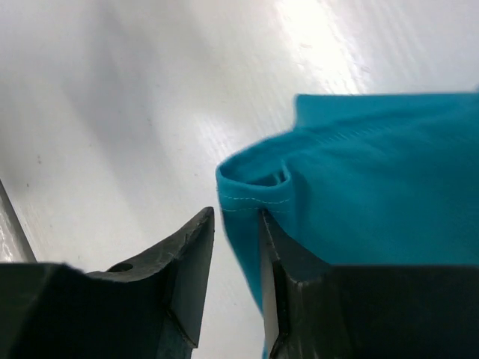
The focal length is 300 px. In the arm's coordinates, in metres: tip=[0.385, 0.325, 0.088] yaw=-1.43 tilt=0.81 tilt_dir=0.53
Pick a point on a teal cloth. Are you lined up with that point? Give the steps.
Teal cloth: at (370, 182)
Going straight down, the gripper lands at: (238, 212)
Error right in the picture ≈ 0.063 m
Error up in the picture ≈ 0.015 m
Picture right, in the arm's axes = (cos(yaw), sin(yaw)) = (cos(-1.43), sin(-1.43)) = (0.140, -0.990)
Picture up, in the arm's axes = (-sin(yaw), cos(yaw)) = (0.990, 0.140)
Move = error right × picture right + error up × picture up = 0.063 × (0.140, -0.990) + 0.015 × (0.990, 0.140) = (0.024, -0.060) m
Target = tip + move = (0.385, 0.325) + (0.024, -0.060) = (0.409, 0.265) m
Distance to move = √(0.024² + (-0.060)²) = 0.065 m
Lined up (within 0.02 m)? 0.065 ≥ 0.02, so no
